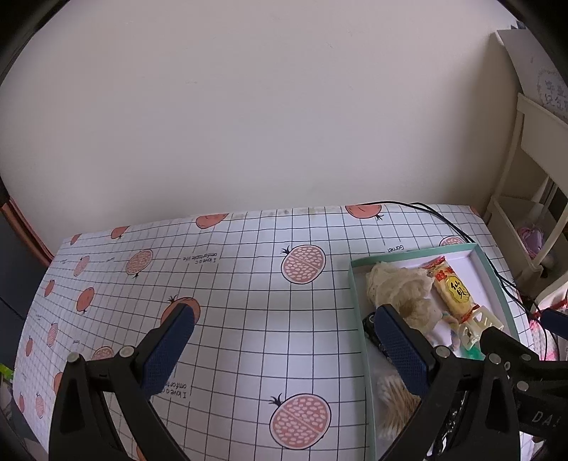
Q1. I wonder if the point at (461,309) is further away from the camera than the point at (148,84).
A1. No.

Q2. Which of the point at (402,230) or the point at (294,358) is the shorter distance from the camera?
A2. point at (294,358)

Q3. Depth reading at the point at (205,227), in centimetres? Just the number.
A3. 39.7

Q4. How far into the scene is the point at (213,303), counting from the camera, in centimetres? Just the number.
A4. 28.8

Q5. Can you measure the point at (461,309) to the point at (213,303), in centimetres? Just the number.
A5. 33.0

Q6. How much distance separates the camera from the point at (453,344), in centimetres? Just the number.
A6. 18.6

